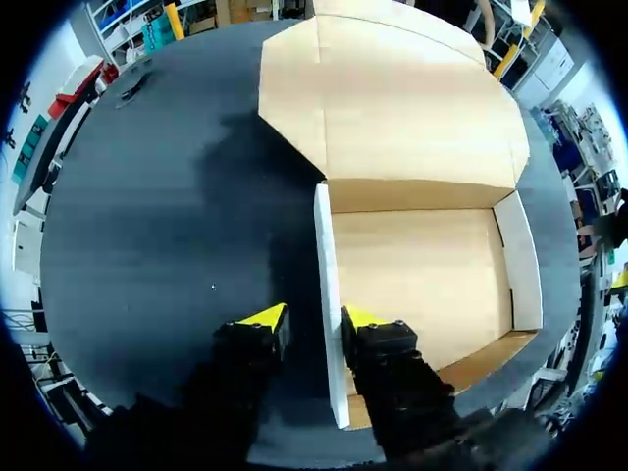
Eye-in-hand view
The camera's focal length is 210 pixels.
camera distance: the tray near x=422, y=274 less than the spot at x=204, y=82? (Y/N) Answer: Y.
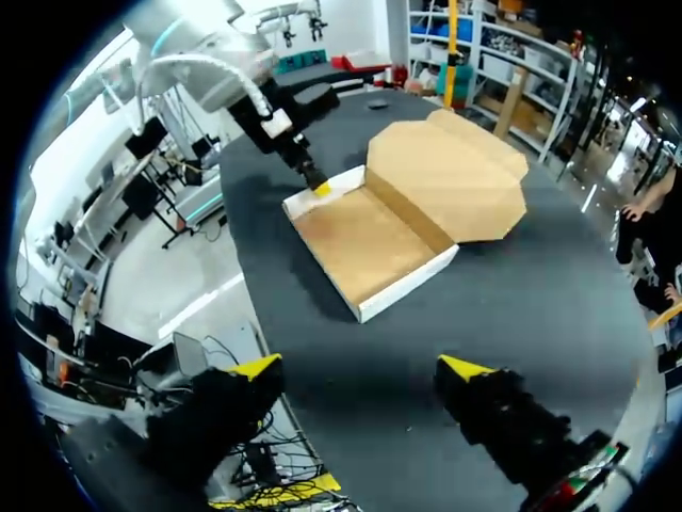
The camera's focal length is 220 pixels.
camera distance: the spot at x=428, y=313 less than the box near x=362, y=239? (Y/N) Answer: Y.
